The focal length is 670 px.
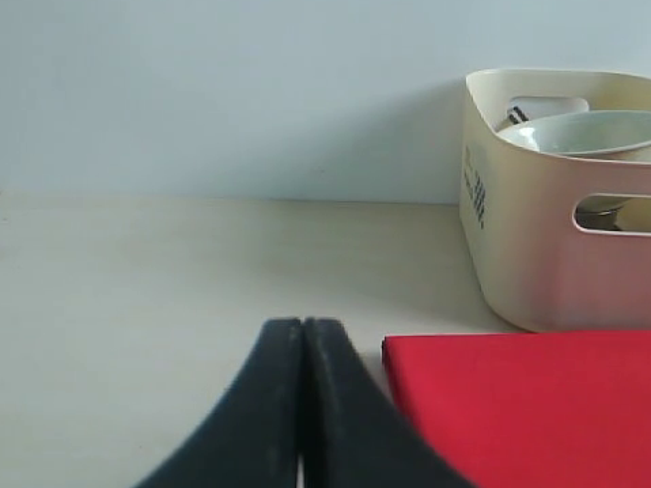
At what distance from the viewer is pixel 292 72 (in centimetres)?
59.2

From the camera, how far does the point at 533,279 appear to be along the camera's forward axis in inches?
18.56

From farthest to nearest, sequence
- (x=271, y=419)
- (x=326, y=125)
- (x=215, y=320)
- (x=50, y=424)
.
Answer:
(x=326, y=125), (x=215, y=320), (x=50, y=424), (x=271, y=419)

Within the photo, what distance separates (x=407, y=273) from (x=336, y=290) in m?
0.06

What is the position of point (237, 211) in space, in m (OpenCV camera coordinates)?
(-0.086, -0.032, 0.647)

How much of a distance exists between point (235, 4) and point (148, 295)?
25.6cm

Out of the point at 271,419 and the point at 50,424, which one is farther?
the point at 50,424

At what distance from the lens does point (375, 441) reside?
80mm

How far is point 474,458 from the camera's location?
37.5 cm

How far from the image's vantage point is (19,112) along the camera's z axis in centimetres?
61.8

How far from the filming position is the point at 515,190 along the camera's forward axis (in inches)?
17.77

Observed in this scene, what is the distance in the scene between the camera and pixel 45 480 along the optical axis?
0.37 m

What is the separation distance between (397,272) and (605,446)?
0.21 meters

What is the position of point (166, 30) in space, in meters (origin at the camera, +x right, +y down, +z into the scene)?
(-0.140, -0.188, 0.573)

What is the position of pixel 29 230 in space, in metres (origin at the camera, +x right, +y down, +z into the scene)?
(-0.270, -0.012, 0.604)

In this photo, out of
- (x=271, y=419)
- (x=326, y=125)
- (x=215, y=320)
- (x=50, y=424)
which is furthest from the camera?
(x=326, y=125)

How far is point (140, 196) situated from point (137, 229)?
69mm

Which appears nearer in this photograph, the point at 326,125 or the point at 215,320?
the point at 215,320

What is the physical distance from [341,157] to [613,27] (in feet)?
0.85

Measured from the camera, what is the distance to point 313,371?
3.83 inches

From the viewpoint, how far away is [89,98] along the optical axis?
1.997ft

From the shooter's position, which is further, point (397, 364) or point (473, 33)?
point (473, 33)

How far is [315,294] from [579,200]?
0.20 metres
